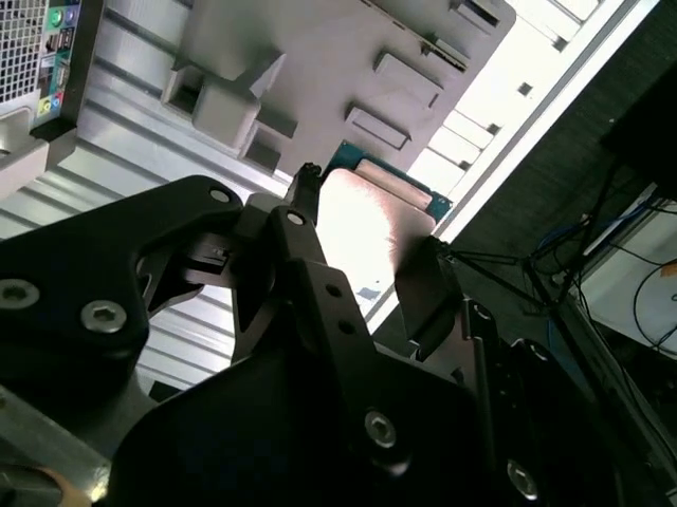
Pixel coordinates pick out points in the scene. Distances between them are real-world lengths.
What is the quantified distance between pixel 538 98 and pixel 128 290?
0.375 metres

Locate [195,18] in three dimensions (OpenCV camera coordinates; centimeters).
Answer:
(-11.0, -18.1, 32.2)

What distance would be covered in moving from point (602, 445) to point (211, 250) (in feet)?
0.312

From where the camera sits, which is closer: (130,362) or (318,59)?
(130,362)

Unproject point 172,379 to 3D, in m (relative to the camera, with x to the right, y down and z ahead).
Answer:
(-0.225, 0.177, 0.574)

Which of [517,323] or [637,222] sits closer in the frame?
[637,222]

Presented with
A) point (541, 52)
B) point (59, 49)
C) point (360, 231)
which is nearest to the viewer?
point (360, 231)

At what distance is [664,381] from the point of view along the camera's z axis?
1.661 metres

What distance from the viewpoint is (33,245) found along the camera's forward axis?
0.067m

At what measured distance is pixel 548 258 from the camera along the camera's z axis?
4.458ft

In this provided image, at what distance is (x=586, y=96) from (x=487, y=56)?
1.011 m

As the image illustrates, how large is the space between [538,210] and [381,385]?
141.1 centimetres

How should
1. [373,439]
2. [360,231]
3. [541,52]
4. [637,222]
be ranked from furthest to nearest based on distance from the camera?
[637,222]
[541,52]
[360,231]
[373,439]

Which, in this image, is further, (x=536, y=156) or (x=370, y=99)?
(x=536, y=156)

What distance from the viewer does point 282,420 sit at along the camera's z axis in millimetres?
65

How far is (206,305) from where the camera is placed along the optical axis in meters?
0.495

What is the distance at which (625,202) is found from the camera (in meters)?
1.262

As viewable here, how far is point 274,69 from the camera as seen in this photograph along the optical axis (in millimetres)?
325

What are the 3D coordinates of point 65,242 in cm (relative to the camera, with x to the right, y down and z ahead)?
(-4.6, -0.2, 7.1)

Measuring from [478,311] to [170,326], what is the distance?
0.475 metres

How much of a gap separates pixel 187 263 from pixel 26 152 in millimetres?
295

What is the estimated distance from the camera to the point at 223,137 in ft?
0.755

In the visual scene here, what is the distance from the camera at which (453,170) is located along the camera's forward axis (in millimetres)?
392
